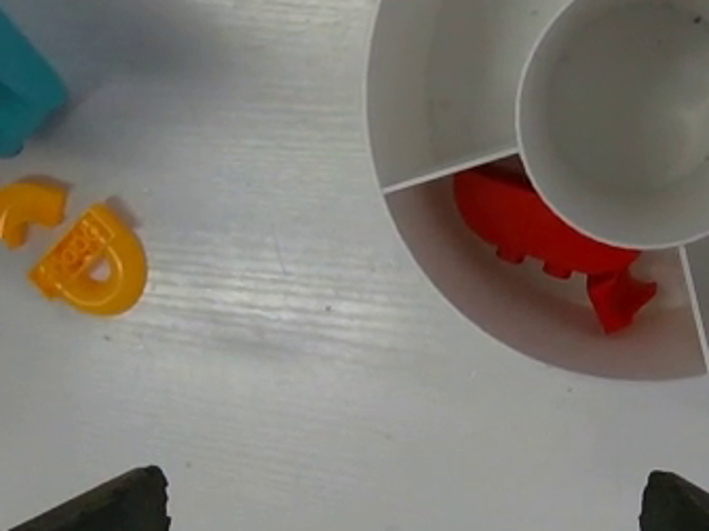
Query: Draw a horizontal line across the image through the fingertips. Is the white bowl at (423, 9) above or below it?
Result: above
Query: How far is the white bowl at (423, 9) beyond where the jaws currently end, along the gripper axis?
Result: 16.1 centimeters
